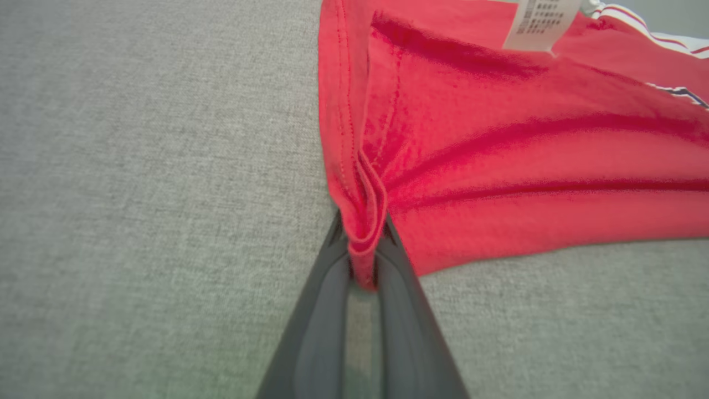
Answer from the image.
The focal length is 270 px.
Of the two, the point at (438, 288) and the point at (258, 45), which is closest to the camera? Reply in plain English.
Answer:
The point at (438, 288).
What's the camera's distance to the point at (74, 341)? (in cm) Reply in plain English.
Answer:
I'd say 7.1 cm.
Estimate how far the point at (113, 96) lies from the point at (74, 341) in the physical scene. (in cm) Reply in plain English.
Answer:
I get 10.2 cm.
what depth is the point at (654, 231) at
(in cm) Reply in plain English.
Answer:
The camera is 11.4 cm from the point at (654, 231).
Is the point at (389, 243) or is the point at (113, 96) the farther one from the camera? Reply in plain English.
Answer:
The point at (113, 96), it's more distant.
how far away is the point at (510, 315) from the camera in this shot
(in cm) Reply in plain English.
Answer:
Looks like 9.0 cm.
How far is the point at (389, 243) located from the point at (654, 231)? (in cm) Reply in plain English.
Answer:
12.6 cm
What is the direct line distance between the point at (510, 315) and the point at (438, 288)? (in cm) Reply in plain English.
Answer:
They're about 2.6 cm apart.
